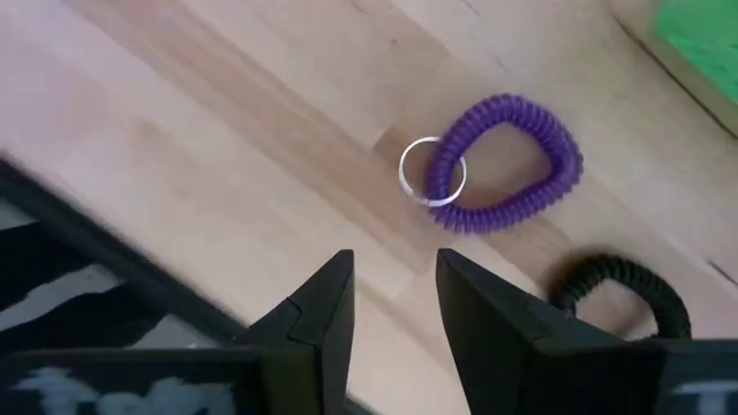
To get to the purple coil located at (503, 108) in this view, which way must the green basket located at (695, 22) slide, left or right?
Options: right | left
left
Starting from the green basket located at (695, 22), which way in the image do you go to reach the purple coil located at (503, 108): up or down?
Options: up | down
down
